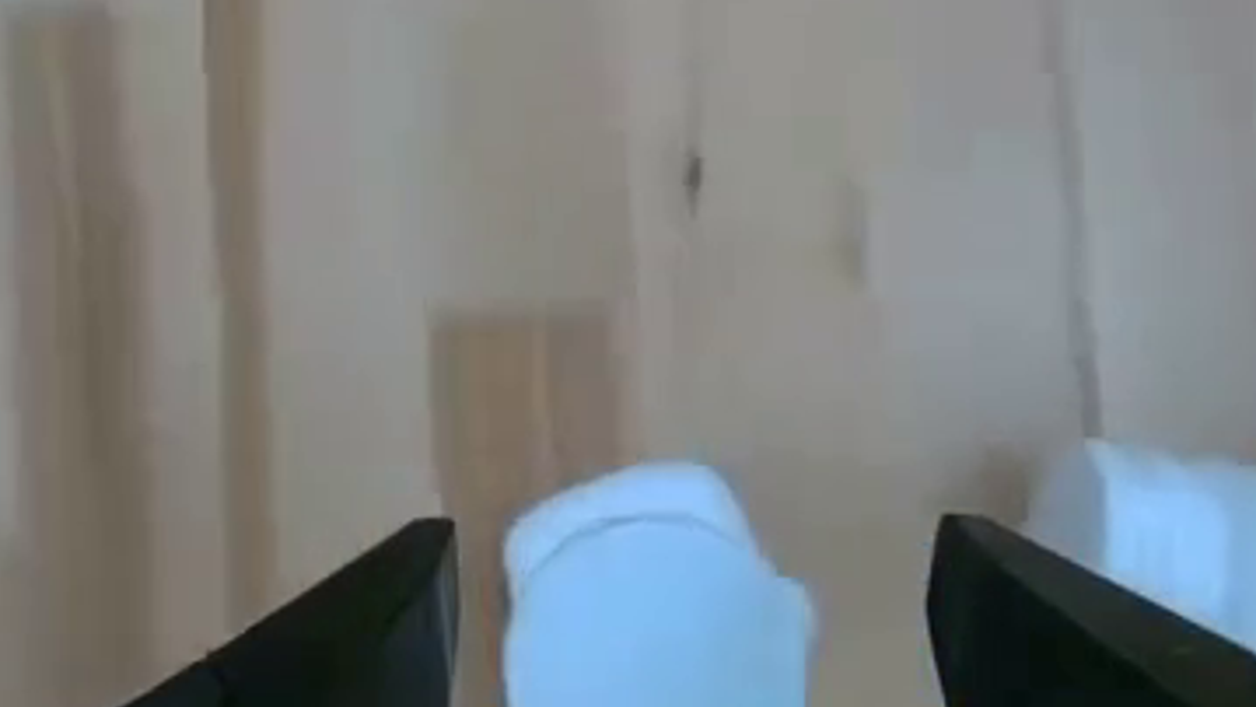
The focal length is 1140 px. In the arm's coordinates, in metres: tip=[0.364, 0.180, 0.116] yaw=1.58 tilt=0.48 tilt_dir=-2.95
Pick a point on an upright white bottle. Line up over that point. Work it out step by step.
Upright white bottle: at (655, 691)
Spot straight below the gripper: (695, 549)
Error right in the image ≈ -0.005 m
Error up in the image ≈ -0.018 m
Image right, in the arm's axes = (cos(yaw), sin(yaw)) = (cos(1.58), sin(1.58)) = (-0.009, 1.000)
Image up, in the arm's axes = (-sin(yaw), cos(yaw)) = (-1.000, -0.009)
Move = error right × image right + error up × image up = -0.005 × (-0.009, 1.000) + (-0.018) × (-1.000, -0.009) = (0.018, -0.005) m
Target = tip + move = (0.364, 0.180) + (0.018, -0.005) = (0.382, 0.175) m
Length of the move = √(0.018² + (-0.005)²) = 0.019 m
Lined up to begin with (within 0.02 m)? 0.019 < 0.02, so yes
